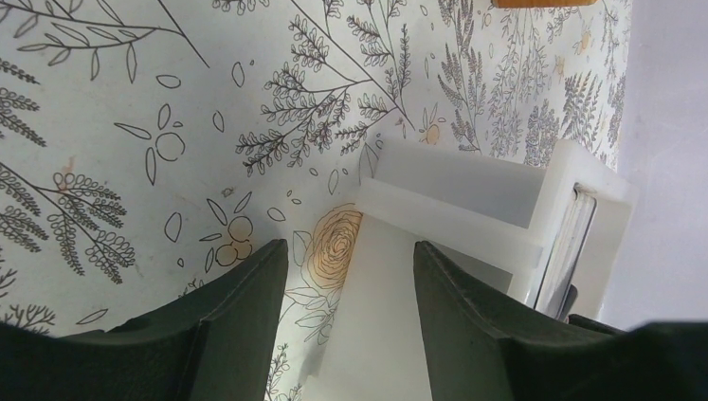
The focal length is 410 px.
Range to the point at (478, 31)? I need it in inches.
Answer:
7.9 in.
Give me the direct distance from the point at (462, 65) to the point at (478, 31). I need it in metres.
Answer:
0.020 m.
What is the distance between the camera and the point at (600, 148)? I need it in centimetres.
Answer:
40.7 cm.
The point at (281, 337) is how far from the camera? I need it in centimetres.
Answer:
16.5 cm.
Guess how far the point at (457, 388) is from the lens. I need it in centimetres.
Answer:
8.9 cm.
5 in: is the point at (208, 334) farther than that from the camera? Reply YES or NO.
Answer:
NO.
